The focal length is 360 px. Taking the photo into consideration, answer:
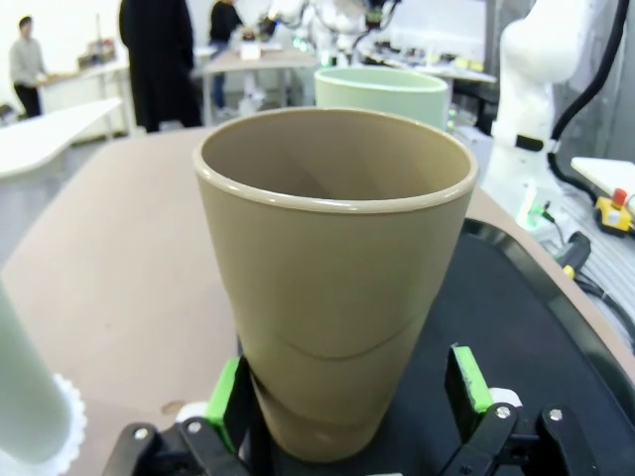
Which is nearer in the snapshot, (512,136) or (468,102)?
(512,136)

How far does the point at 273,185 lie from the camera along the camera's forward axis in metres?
0.14

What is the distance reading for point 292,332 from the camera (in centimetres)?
9.6

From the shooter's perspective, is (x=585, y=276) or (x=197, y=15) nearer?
(x=585, y=276)

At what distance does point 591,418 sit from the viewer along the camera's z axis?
0.563 ft

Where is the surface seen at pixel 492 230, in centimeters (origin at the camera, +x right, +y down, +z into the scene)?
(18.0, -1.4, 34.0)

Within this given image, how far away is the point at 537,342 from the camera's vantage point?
233 mm

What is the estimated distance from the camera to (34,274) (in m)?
0.29

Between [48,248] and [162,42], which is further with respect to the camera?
[162,42]

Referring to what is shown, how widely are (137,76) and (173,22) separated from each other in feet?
1.06

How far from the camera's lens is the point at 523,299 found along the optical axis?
0.27 m

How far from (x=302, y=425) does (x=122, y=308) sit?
19.8 cm

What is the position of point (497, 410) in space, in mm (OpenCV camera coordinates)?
(51, 47, 86)

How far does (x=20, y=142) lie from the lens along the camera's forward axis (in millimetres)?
767

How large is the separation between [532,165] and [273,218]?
0.65 m

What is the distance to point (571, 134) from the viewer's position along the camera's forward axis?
9.058 ft

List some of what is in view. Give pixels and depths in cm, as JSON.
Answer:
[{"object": "brown cup", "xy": [332, 279], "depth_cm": 8.1}]

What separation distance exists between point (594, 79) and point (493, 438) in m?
0.65
